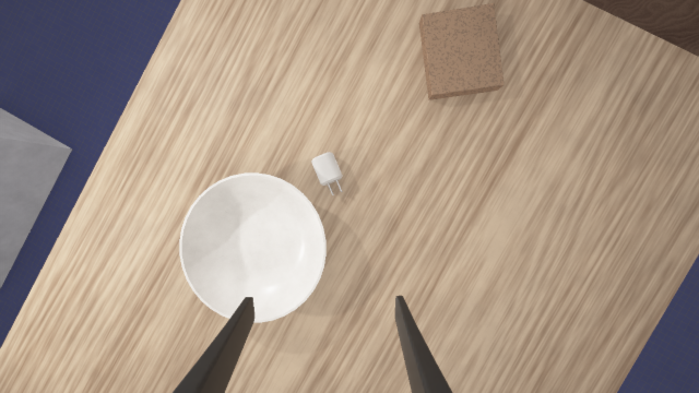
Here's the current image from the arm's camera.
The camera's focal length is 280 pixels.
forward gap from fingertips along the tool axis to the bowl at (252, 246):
25.8 centimetres
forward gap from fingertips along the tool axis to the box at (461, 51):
29.9 centimetres
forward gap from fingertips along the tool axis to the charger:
26.0 centimetres
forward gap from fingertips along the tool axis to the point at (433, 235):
24.9 centimetres
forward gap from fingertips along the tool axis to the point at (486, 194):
26.1 centimetres
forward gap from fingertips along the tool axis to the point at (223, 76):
33.7 centimetres
